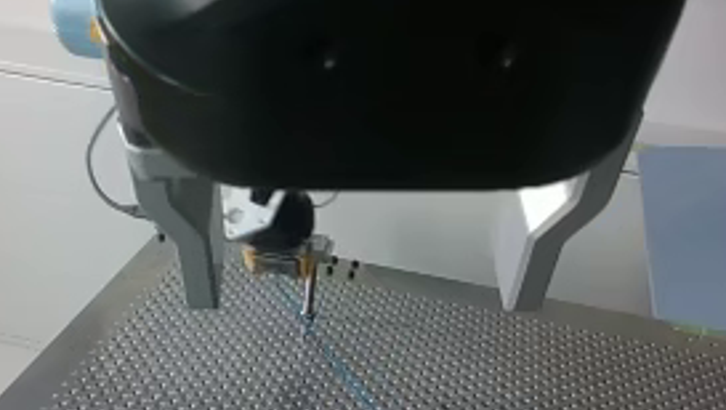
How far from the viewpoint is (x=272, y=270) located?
78.8 centimetres

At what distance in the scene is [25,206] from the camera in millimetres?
1735

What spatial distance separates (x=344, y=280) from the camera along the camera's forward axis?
3.465 feet

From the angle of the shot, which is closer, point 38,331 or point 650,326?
point 650,326

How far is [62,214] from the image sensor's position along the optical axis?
5.655 ft

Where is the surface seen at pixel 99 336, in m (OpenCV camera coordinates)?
(-0.294, 0.147, 0.877)

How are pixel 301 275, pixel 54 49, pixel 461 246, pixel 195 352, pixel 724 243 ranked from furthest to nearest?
1. pixel 54 49
2. pixel 461 246
3. pixel 724 243
4. pixel 195 352
5. pixel 301 275

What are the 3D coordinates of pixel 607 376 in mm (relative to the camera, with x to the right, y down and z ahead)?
(277, 196, 934)

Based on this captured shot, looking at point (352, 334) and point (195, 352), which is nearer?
point (195, 352)

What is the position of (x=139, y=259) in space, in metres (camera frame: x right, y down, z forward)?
(-0.294, 0.071, 1.044)

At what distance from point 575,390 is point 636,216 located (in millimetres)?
686

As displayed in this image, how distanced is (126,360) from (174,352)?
5.3 cm

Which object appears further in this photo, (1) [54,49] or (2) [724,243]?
(1) [54,49]

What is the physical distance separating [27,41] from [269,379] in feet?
4.114

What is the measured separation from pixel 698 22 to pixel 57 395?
140.4cm

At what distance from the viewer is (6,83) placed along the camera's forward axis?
63.92 inches

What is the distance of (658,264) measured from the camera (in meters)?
1.171

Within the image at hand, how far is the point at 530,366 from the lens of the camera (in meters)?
0.934

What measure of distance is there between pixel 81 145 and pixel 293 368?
38.34 inches

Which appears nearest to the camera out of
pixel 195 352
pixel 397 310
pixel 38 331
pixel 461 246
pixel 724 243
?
pixel 195 352

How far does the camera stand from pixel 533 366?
0.934m

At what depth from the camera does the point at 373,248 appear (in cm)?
155.4

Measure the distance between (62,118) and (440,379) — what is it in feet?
3.556
